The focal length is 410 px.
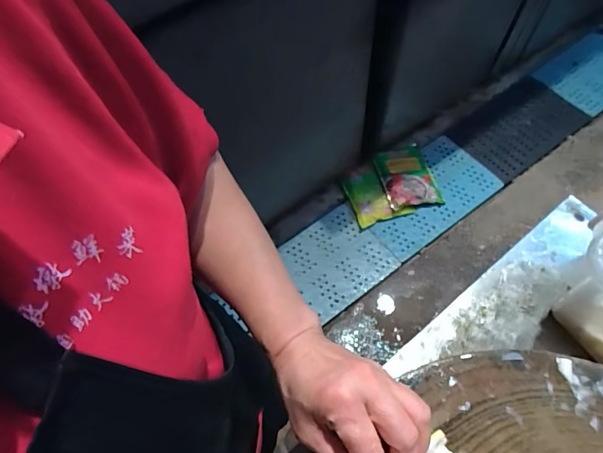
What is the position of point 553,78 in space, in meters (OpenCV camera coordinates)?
(1.040, -0.609, 1.691)

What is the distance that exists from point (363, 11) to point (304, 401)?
3.356ft

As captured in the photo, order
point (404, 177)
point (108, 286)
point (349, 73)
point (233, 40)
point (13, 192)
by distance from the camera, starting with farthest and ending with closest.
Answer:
point (404, 177)
point (349, 73)
point (233, 40)
point (108, 286)
point (13, 192)

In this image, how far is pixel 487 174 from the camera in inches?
58.23

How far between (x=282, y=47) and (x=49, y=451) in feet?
2.215

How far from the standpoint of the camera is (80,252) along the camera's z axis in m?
0.177

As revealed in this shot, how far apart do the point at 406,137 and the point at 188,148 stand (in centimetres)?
137.8

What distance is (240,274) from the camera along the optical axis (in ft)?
1.117

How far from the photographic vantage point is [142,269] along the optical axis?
0.628 ft

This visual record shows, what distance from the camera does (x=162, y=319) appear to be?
0.202 meters

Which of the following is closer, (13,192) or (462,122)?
(13,192)

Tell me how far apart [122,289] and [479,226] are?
4.514 feet

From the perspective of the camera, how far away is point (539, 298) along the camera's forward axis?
18.74 inches

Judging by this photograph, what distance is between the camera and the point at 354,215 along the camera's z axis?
4.610 ft

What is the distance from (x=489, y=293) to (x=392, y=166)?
100.5 cm

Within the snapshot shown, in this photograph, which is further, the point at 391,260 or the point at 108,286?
the point at 391,260

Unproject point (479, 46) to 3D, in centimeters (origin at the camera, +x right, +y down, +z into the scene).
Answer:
(52.4, -53.0, 120.9)

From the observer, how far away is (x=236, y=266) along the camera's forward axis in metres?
0.342

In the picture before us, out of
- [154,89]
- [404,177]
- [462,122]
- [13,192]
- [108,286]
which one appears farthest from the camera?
[462,122]

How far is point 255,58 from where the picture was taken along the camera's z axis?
713 millimetres

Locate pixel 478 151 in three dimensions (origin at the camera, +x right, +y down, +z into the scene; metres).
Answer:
(0.654, -0.279, 1.518)

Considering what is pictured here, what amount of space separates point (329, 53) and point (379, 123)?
10.62 inches
